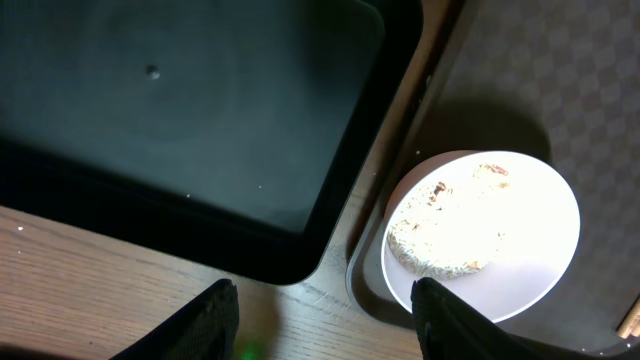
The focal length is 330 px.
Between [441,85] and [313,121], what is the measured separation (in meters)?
0.085

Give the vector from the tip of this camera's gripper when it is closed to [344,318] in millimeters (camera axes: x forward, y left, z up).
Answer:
(177, -19, -82)

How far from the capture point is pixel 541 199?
0.720ft

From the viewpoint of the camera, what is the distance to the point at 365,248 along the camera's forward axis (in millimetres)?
243

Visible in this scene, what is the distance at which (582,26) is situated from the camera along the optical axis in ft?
0.656

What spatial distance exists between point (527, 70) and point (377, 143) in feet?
0.348

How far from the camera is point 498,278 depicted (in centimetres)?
23.2

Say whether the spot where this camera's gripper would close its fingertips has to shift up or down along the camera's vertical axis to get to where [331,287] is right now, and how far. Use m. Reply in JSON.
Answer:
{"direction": "down", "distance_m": 0.052}

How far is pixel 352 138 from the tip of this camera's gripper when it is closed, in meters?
0.134

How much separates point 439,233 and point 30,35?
11.31 inches

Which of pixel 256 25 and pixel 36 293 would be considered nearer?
pixel 256 25

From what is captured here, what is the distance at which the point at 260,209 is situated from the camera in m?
0.232

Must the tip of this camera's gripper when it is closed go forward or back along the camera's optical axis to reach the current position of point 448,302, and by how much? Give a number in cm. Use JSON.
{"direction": "back", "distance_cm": 2.3}

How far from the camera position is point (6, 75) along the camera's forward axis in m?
0.196

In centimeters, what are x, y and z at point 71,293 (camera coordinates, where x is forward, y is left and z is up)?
(25.2, 19.7, -8.8)

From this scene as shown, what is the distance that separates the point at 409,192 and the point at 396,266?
61mm

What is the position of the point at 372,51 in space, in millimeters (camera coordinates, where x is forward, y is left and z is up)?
(199, -31, 80)

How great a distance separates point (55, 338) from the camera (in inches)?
10.47

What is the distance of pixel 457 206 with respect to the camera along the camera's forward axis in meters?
0.227

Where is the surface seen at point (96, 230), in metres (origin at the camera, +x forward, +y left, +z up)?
(0.186, 0.131, -0.029)

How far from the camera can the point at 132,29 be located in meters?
0.190

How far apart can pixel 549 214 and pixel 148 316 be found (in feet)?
1.019

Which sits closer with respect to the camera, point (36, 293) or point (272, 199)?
point (272, 199)

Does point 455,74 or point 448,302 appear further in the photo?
point 455,74

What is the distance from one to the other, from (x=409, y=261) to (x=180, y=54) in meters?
0.207

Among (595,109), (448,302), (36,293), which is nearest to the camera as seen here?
(448,302)

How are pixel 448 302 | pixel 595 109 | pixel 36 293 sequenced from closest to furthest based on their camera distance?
pixel 448 302 < pixel 595 109 < pixel 36 293
